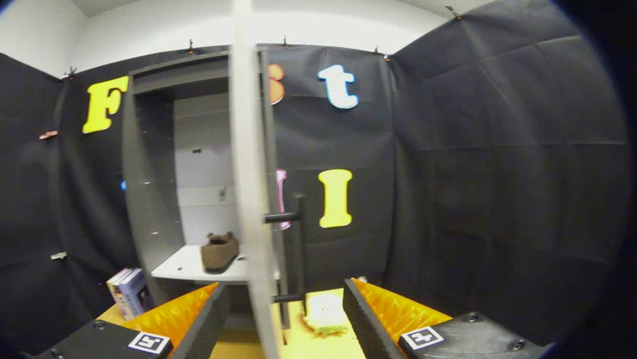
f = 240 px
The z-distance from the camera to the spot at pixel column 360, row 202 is 1.246 meters.
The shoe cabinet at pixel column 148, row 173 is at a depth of 0.557 meters.
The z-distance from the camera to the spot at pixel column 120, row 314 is 0.551 meters.
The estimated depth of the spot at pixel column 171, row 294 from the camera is 0.552 meters.
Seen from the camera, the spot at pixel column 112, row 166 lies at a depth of 0.786 meters.
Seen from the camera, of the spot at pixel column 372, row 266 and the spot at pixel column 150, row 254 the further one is the spot at pixel column 372, row 266.
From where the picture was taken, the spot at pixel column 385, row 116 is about 1.274 meters away.
